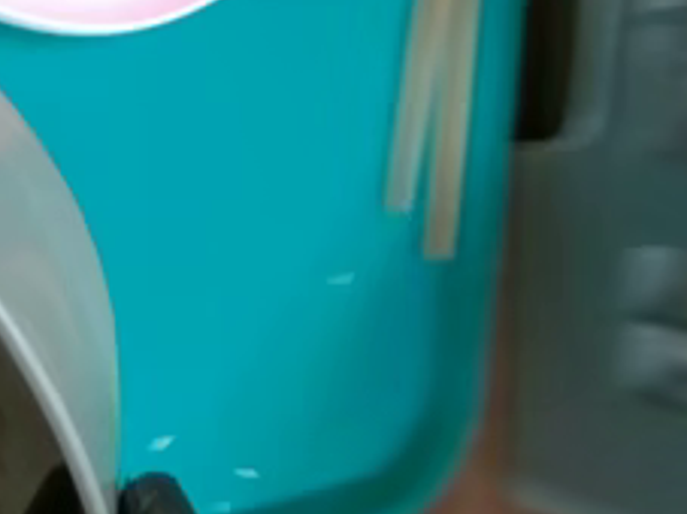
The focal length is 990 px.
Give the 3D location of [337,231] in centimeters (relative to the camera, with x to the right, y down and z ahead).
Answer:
(-0.4, -1.0, 36.7)

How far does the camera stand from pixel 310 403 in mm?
374

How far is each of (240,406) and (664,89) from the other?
0.19m

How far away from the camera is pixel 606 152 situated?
0.41 meters

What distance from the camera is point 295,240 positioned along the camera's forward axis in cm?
35.3

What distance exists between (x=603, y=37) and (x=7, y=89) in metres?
0.24

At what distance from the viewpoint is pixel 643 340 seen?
41.8cm

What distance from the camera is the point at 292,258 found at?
1.160ft

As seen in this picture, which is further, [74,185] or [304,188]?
[304,188]

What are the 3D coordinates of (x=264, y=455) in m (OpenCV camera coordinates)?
(-0.030, 0.071, 0.362)

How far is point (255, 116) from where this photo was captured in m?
0.33

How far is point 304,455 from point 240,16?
0.16 m

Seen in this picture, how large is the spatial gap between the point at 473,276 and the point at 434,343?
31 mm

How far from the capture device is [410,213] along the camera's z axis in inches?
15.47

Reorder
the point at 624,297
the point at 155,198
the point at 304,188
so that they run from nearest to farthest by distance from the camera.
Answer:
the point at 155,198 → the point at 304,188 → the point at 624,297

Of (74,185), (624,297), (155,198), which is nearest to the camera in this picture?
(74,185)

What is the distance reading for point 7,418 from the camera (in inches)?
4.80

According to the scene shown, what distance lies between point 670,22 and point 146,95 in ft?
0.66

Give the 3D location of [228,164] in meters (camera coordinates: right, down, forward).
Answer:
(-0.038, -0.030, 0.324)

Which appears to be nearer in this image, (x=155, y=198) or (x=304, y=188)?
(x=155, y=198)

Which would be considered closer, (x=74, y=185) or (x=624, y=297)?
(x=74, y=185)

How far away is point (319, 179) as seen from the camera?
35.5 cm

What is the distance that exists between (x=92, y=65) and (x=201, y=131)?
4.7cm
